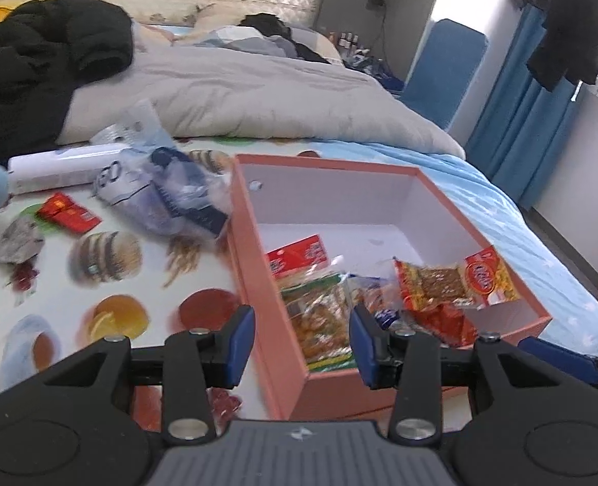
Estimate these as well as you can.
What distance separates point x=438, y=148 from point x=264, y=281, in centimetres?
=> 78.8
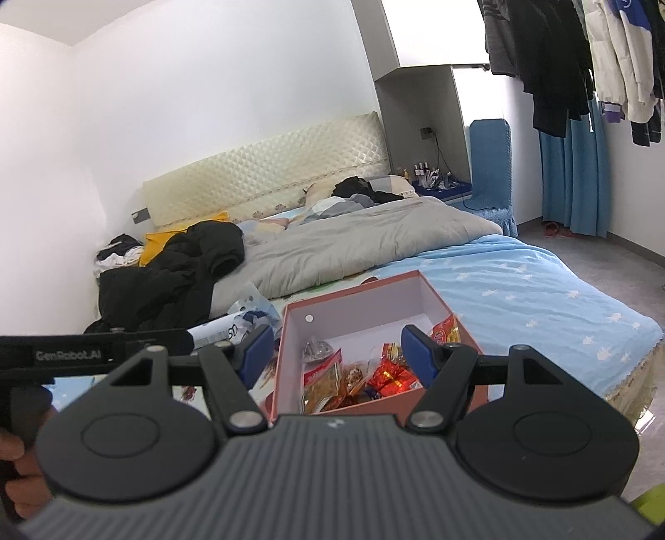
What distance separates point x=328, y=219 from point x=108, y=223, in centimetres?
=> 197.3
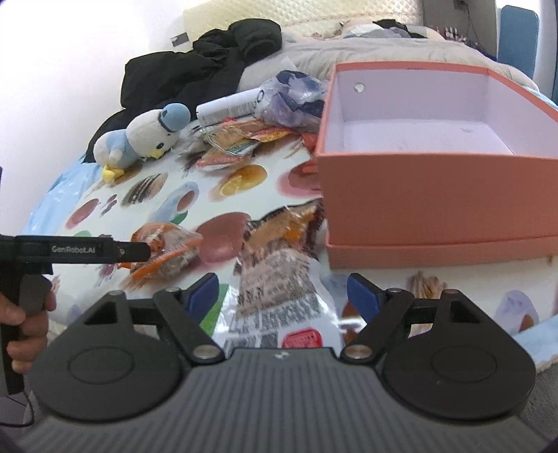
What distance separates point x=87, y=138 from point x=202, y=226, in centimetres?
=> 157.4
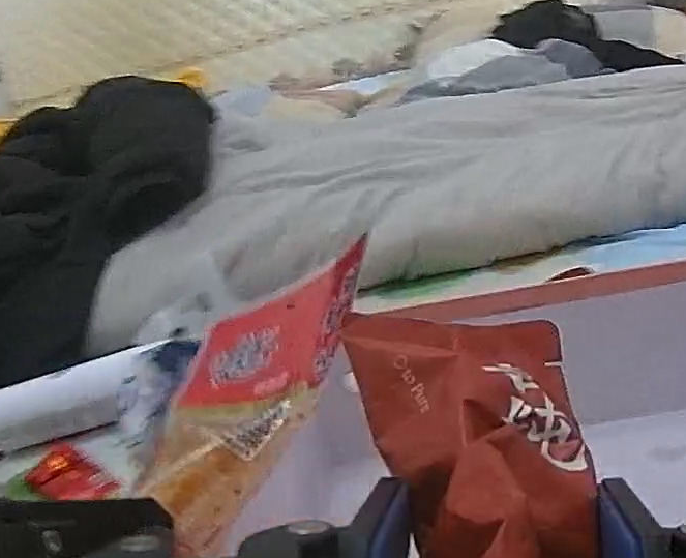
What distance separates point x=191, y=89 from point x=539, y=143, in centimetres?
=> 46.6
